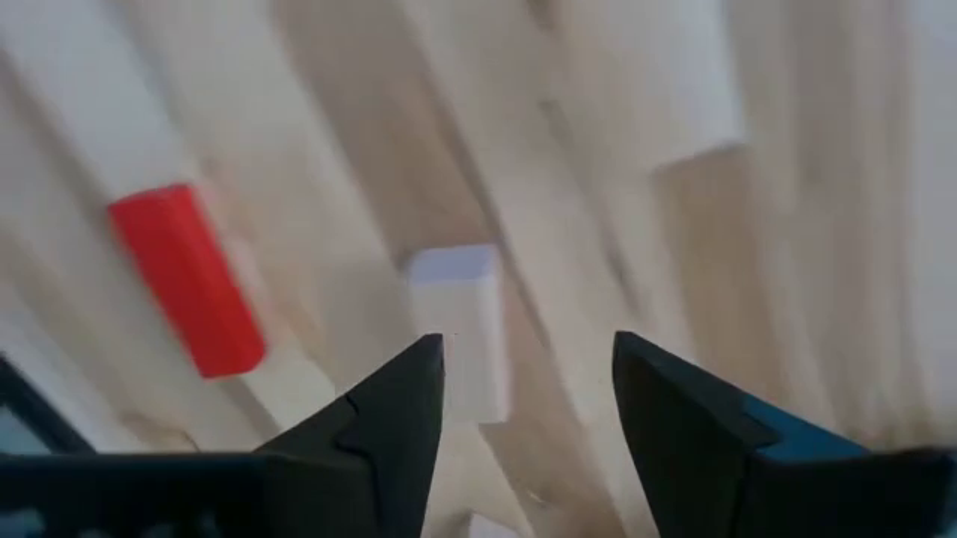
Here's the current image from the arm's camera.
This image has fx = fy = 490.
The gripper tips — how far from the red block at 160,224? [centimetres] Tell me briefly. From the end effector fingertips to the red block at 160,224 it is 14.5 centimetres.
